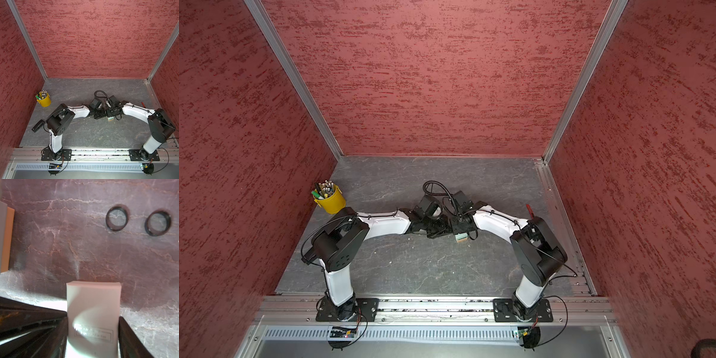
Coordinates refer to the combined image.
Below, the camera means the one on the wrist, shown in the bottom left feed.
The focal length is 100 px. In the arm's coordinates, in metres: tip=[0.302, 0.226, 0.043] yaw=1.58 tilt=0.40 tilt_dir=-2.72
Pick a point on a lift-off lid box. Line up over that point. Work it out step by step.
Lift-off lid box: at (93, 297)
Where the gripper would land: (91, 323)
Gap right in the image ≈ 0.002 m
Gap up in the image ≈ 0.026 m
Image right, in the arm's axes = (cos(yaw), sin(yaw)) = (cos(1.58), sin(1.58)) = (-0.009, 1.000)
Image up, in the arm's axes = (-sin(yaw), cos(yaw)) = (-1.000, -0.009)
Move = gap right × image right + gap up × image up = 0.002 × (-0.009, 1.000) + 0.026 × (-1.000, -0.009) = (-0.026, 0.002) m
New position = tip + move = (0.302, 0.226) + (-0.026, 0.002) = (0.276, 0.228) m
Distance to move = √((-0.026)² + 0.002²) = 0.026 m
Lined up already (within 0.02 m)? 0.026 ≥ 0.02, so no
